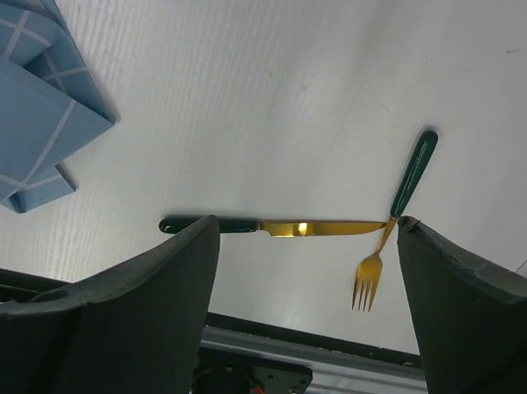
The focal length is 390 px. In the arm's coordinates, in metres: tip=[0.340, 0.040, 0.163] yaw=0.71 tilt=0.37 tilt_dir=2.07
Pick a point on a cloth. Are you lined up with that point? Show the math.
Cloth: at (51, 112)
Going straight down, the gripper lands at: (291, 96)
Error right in the picture ≈ -0.165 m
Error up in the picture ≈ -0.003 m
Picture right, in the arm's axes = (cos(yaw), sin(yaw)) = (cos(0.71), sin(0.71)) = (0.758, 0.652)
Picture up, in the arm's axes = (-sin(yaw), cos(yaw)) = (-0.652, 0.758)
Move = error right · picture right + error up · picture up = -0.165 · (0.758, 0.652) + (-0.003) · (-0.652, 0.758) = (-0.123, -0.110) m
Target = tip + move = (0.340, 0.040) + (-0.123, -0.110) = (0.217, -0.070) m
Distance to move = √((-0.123)² + (-0.110)²) = 0.165 m
Lined up (within 0.02 m)? 0.165 ≥ 0.02, so no
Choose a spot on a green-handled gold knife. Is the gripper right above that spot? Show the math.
Green-handled gold knife: at (170, 225)
Going straight down, the gripper lands at: (291, 96)
Error right in the picture ≈ -0.104 m
Error up in the picture ≈ -0.109 m
Picture right, in the arm's axes = (cos(yaw), sin(yaw)) = (cos(0.71), sin(0.71)) = (0.758, 0.652)
Picture up, in the arm's axes = (-sin(yaw), cos(yaw)) = (-0.652, 0.758)
Move = error right · picture right + error up · picture up = -0.104 · (0.758, 0.652) + (-0.109) · (-0.652, 0.758) = (-0.008, -0.150) m
Target = tip + move = (0.340, 0.040) + (-0.008, -0.150) = (0.332, -0.110) m
Distance to move = √((-0.008)² + (-0.150)²) = 0.150 m
Lined up (within 0.02 m)? 0.150 ≥ 0.02, so no
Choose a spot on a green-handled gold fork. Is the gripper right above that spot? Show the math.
Green-handled gold fork: at (370, 268)
Going straight down, the gripper lands at: (291, 96)
Error right in the picture ≈ 0.073 m
Error up in the picture ≈ -0.172 m
Picture right, in the arm's axes = (cos(yaw), sin(yaw)) = (cos(0.71), sin(0.71)) = (0.758, 0.652)
Picture up, in the arm's axes = (-sin(yaw), cos(yaw)) = (-0.652, 0.758)
Move = error right · picture right + error up · picture up = 0.073 · (0.758, 0.652) + (-0.172) · (-0.652, 0.758) = (0.167, -0.083) m
Target = tip + move = (0.340, 0.040) + (0.167, -0.083) = (0.507, -0.043) m
Distance to move = √(0.167² + (-0.083)²) = 0.186 m
Lined up (within 0.02 m)? 0.186 ≥ 0.02, so no
